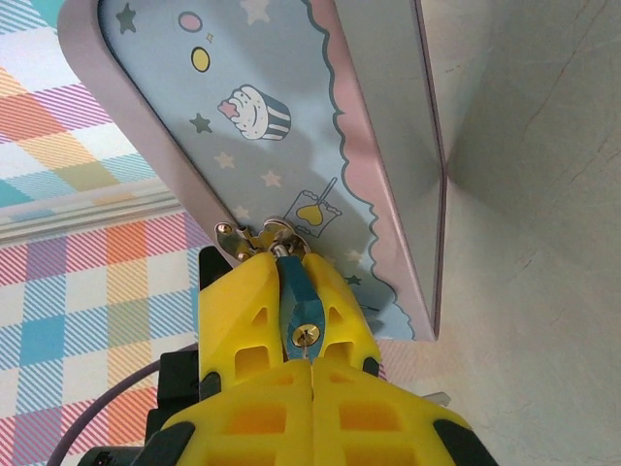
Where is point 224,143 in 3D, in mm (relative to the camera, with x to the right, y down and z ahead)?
(-24, -27, 111)

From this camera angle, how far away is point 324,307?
0.371 ft

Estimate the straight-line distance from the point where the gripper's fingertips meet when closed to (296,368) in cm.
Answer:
1.1

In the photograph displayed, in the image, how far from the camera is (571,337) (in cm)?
15.9

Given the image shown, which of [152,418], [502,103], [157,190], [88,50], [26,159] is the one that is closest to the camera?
[88,50]

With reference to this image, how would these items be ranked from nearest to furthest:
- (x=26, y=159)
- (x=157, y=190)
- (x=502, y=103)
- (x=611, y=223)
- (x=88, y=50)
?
(x=88, y=50) < (x=611, y=223) < (x=502, y=103) < (x=26, y=159) < (x=157, y=190)

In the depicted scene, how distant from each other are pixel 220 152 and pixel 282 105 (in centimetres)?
2.7

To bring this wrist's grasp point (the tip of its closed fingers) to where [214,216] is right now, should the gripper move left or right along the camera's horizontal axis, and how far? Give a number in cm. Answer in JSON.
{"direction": "left", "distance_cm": 3.4}

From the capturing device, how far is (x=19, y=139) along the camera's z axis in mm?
614

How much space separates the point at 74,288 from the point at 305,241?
83.5cm

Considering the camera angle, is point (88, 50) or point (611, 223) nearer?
point (88, 50)

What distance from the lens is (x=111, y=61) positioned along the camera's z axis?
0.096 metres

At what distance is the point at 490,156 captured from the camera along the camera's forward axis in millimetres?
192

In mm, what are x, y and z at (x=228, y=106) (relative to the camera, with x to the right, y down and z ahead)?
(-21, -34, 101)

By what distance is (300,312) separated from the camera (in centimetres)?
10.3

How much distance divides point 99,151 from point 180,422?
2.390 ft

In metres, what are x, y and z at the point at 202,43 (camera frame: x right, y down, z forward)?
(-0.025, -0.045, 0.090)

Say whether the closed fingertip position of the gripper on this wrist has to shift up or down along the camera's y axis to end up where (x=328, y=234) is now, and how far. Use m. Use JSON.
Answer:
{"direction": "up", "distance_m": 0.035}

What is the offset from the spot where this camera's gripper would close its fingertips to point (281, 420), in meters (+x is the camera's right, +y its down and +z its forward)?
(-0.006, 0.000, -0.022)

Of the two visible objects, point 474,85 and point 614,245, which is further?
point 474,85

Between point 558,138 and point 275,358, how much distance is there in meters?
0.132

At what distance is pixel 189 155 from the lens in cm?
11.8

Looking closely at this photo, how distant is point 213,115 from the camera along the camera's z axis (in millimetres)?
105

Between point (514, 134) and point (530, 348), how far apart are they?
0.106 m

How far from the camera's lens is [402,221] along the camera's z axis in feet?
0.392

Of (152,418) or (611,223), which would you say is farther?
(152,418)

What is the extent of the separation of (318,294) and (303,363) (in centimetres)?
2.9
